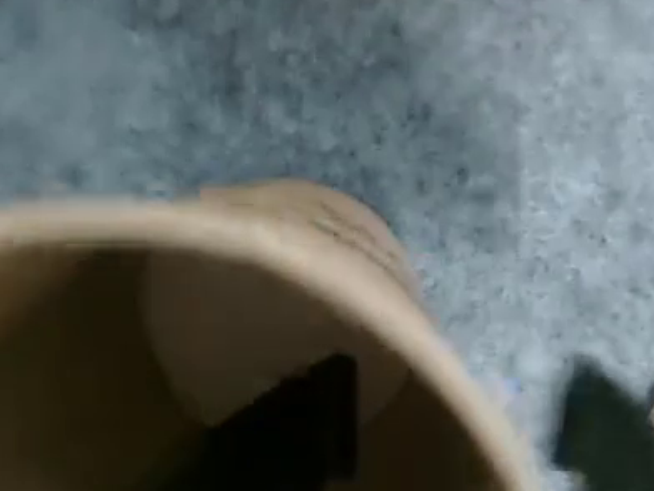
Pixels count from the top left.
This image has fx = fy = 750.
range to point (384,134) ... 169 mm
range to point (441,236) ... 168 mm
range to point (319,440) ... 114 mm
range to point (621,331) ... 165 mm
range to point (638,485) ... 94 mm
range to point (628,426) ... 108 mm
